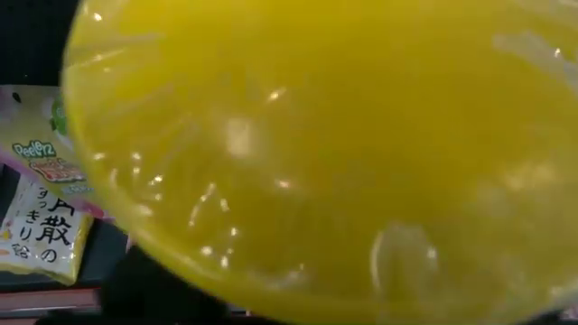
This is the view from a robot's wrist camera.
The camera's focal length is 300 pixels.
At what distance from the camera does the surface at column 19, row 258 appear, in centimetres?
approximately 37.2 centimetres
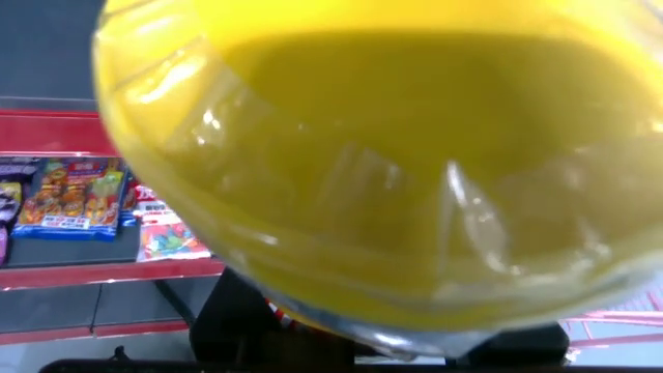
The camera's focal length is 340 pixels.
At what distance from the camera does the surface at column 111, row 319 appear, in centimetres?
approximately 92.0 centimetres
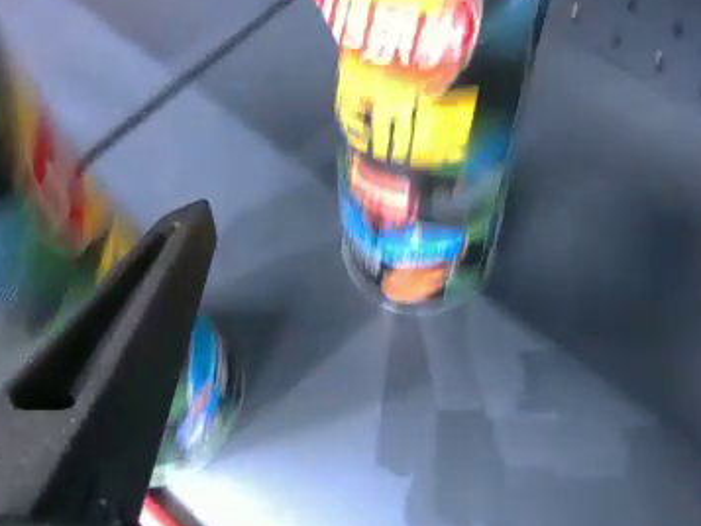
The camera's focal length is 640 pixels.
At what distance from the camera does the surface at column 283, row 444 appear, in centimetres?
approximately 25.4 centimetres
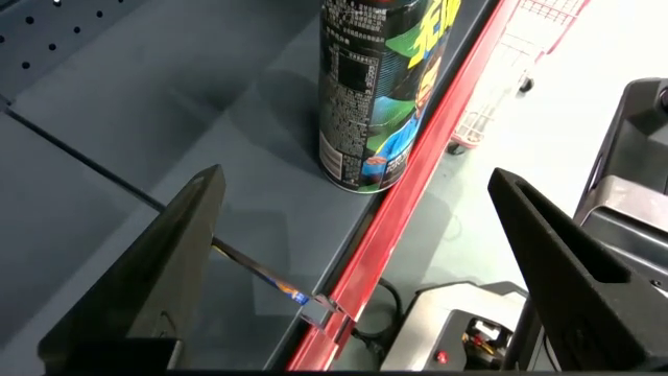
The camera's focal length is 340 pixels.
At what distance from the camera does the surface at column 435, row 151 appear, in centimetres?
approximately 29.8 centimetres
